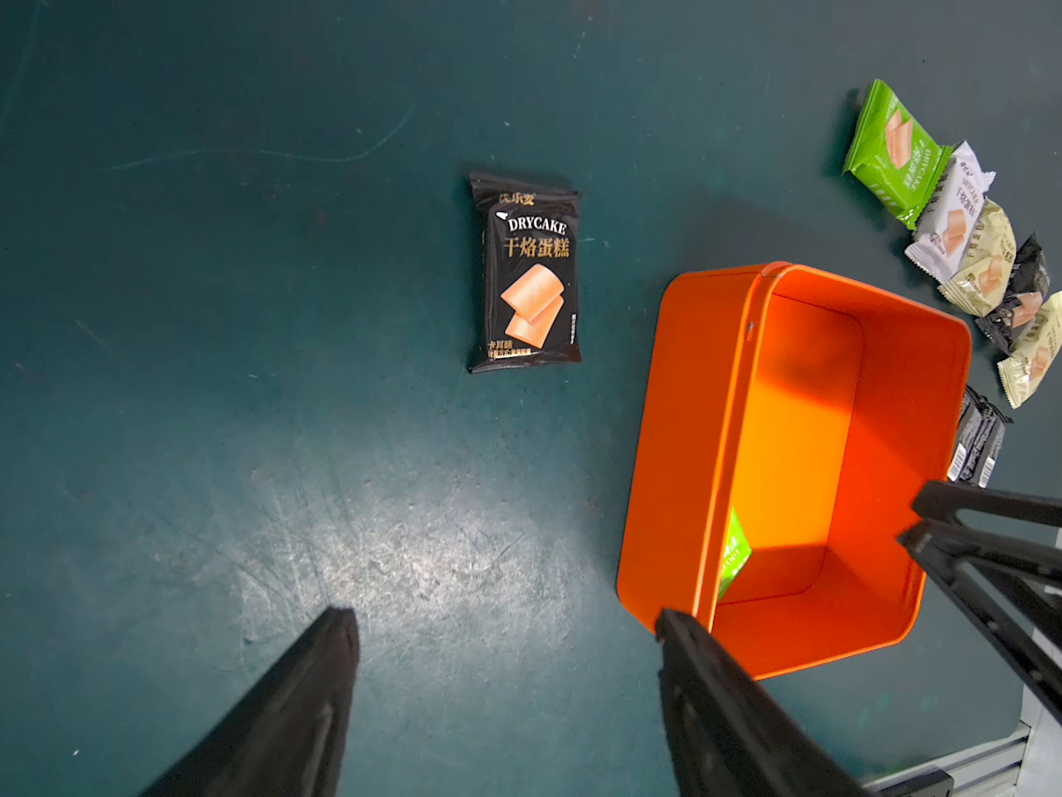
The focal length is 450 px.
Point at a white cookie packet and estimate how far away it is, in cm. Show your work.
Pixel: (946, 225)
Opposite edges: (926, 272), (977, 157)
Apparent span = sqrt((977 - 926)**2 + (272 - 157)**2) = 126 px
True span ~ 8.7 cm
Depth = focal length * true span / apparent span = 450 * 8.7 / 126 = 31.1 cm
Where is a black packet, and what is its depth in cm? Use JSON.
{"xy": [530, 214], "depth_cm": 18.1}
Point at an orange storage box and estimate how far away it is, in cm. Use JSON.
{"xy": [808, 380], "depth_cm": 28.4}
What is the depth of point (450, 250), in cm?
18.5
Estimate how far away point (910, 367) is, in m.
0.280
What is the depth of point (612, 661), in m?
0.250
